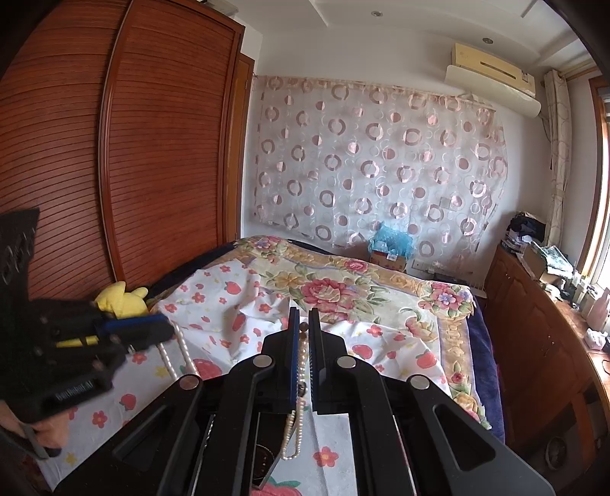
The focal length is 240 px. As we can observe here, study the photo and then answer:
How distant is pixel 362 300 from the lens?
3.555ft

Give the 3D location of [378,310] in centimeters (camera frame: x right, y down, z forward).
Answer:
(34.3, 24.1, 102.2)

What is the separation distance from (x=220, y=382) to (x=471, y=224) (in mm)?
2079

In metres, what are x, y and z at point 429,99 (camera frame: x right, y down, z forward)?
(0.999, -1.255, 1.349)

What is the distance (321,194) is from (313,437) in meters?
1.92

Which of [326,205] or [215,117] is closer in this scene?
[215,117]

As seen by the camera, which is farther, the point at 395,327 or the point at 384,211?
the point at 384,211

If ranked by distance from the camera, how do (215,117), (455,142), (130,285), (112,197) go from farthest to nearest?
(455,142) → (215,117) → (130,285) → (112,197)

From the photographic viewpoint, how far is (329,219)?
6.759ft

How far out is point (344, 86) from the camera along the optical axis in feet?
5.13

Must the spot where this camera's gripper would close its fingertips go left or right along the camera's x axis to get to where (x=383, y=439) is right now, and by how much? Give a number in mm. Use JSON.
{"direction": "right", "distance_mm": 20}

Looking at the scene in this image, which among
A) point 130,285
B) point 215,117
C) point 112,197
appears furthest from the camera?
point 215,117

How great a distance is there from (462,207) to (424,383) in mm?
1997

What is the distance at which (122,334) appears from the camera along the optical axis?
0.378 feet

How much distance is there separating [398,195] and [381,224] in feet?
0.94

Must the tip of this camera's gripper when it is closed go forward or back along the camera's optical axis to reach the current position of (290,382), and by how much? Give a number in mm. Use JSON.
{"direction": "back", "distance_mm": 57}

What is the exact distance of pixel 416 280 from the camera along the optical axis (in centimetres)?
123.7

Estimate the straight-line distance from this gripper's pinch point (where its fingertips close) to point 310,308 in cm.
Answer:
88.2

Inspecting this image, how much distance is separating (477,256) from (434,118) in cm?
121.2

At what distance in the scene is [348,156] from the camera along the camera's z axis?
70.83 inches

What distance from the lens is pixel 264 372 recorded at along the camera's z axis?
7.3 cm

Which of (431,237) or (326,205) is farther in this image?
(326,205)

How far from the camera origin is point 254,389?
2.59 inches

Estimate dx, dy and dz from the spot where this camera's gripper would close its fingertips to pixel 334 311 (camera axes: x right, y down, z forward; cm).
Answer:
(13.3, 19.9, 86.4)

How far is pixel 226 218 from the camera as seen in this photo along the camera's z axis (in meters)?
1.38

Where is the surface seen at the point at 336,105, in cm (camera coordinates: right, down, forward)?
(27.5, -126.7, 165.1)

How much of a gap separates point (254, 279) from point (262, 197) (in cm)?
133.2
